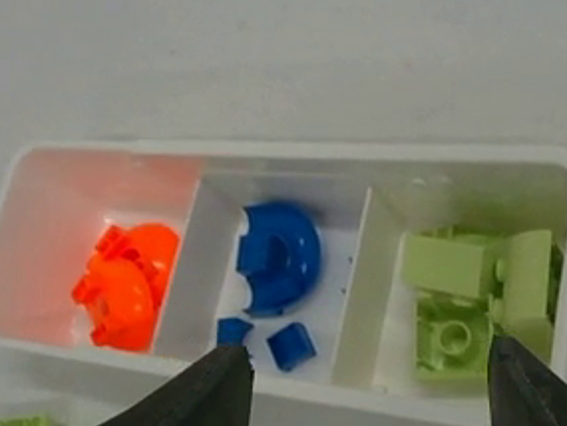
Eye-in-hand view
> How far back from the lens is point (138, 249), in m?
~0.400 m.
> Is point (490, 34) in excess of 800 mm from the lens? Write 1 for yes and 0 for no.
0
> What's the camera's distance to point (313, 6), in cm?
~42.4 cm.
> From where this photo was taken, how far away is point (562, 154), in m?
~0.258 m.
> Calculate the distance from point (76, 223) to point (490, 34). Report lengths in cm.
~23.0 cm.
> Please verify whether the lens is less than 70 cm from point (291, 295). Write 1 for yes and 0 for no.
1
